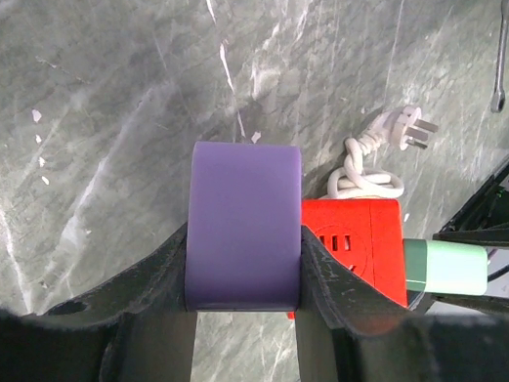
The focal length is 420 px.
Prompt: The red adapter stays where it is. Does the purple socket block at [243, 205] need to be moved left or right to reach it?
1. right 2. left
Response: 1

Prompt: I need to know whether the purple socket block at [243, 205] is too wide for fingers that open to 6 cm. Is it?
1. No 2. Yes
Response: 1

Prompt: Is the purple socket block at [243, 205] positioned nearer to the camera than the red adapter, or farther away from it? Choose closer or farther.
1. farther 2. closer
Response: 2

